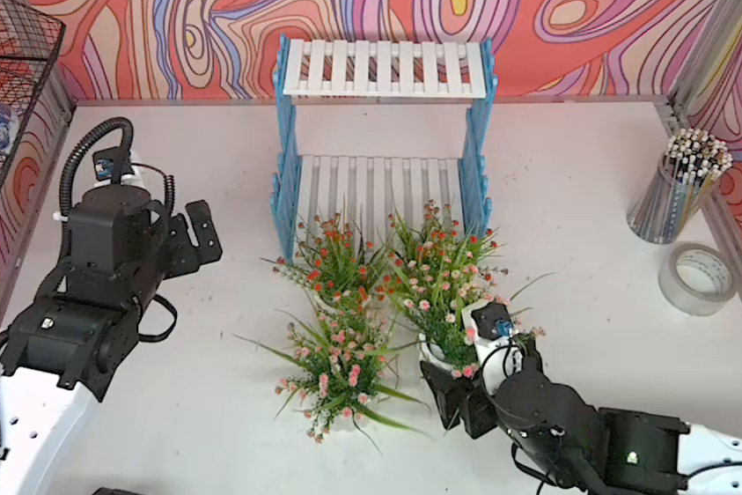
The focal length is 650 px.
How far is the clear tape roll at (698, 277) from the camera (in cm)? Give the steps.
Real size ~ 12.2 cm
Opposite edges: (658, 277), (738, 277)
Size in the image = 738 - 658 = 80 px
Distance from the camera = focal length * real size / size in the image = 650 * 12.2 / 80 = 99.1 cm
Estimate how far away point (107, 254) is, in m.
0.526
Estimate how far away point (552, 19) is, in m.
1.146
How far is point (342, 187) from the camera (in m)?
1.078
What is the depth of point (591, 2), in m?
1.116
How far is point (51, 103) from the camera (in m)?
1.215
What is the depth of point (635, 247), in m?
1.036
